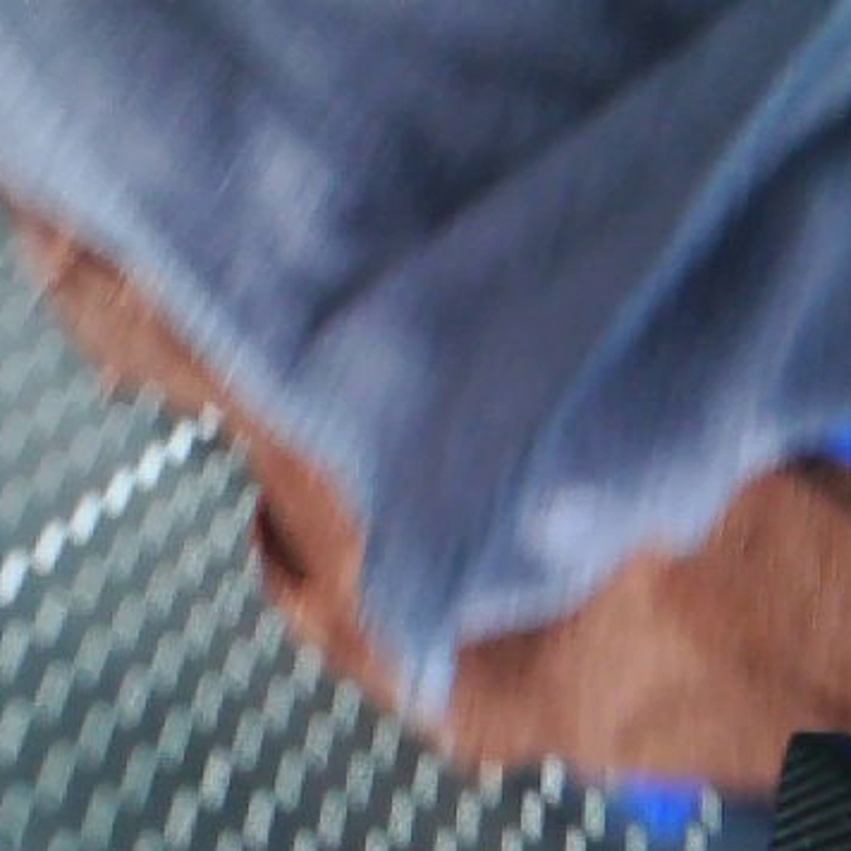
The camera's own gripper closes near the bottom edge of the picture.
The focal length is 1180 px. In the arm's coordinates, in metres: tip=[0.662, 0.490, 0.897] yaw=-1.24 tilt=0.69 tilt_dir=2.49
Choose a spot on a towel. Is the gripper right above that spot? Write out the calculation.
Towel: pixel (500, 288)
Spot straight below the gripper: (475, 616)
Offset right in the picture ≈ -0.019 m, ignoring height (the point only appears right of the landing spot because of the viewpoint)
Offset up in the picture ≈ 0.022 m
Picture right, in the arm's axes = (cos(yaw), sin(yaw)) = (cos(-1.24), sin(-1.24)) = (0.325, -0.946)
Picture up, in the arm's axes = (-sin(yaw), cos(yaw)) = (0.946, 0.325)
Move = offset right * picture right + offset up * picture up = -0.019 * (0.325, -0.946) + 0.022 * (0.946, 0.325) = (0.015, 0.025) m
New position = tip + move = (0.662, 0.490) + (0.015, 0.025) = (0.677, 0.515) m
Distance to move = sqrt(0.015^2 + 0.025^2) = 0.029 m
Lined up (within 0.02 m)? 0.029 >= 0.02, so no
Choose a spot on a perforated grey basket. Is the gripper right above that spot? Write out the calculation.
Perforated grey basket: pixel (142, 790)
Spot straight below the gripper: (475, 616)
Offset right in the picture ≈ -0.060 m
Offset up in the picture ≈ -0.082 m
Picture right, in the arm's axes = (cos(yaw), sin(yaw)) = (cos(-1.24), sin(-1.24)) = (0.325, -0.946)
Picture up, in the arm's axes = (-sin(yaw), cos(yaw)) = (0.946, 0.325)
Move = offset right * picture right + offset up * picture up = -0.060 * (0.325, -0.946) + (-0.082) * (0.946, 0.325) = (-0.097, 0.030) m
New position = tip + move = (0.662, 0.490) + (-0.097, 0.030) = (0.565, 0.520) m
Distance to move = sqrt((-0.097)^2 + 0.030^2) = 0.102 m
Lined up (within 0.02 m)? 0.102 >= 0.02, so no
